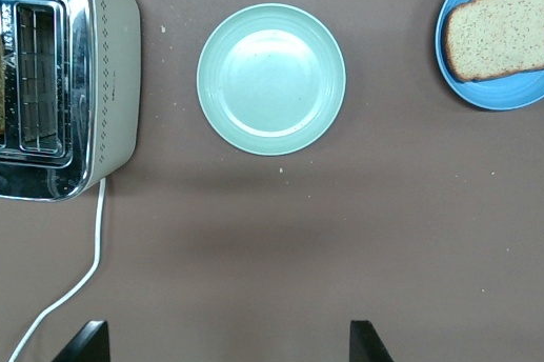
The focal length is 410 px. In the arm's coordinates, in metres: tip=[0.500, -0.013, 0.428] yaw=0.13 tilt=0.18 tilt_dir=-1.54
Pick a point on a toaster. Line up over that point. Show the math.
Toaster: pixel (69, 27)
Spot straight below the gripper: (255, 138)
Offset right in the image ≈ -0.168 m
Offset up in the image ≈ 0.138 m
Image right, in the arm's axes = (cos(yaw), sin(yaw)) = (cos(0.13), sin(0.13)) = (0.992, 0.130)
Image up, in the arm's axes = (-sin(yaw), cos(yaw)) = (-0.130, 0.992)
Move = offset right × image right + offset up × image up = -0.168 × (0.992, 0.130) + 0.138 × (-0.130, 0.992) = (-0.185, 0.115) m
Target = tip + move = (0.500, -0.013) + (-0.185, 0.115) = (0.315, 0.102) m
Length of the move = √((-0.185)² + 0.115²) = 0.218 m
Lined up already (within 0.02 m)? 0.218 ≥ 0.02, so no
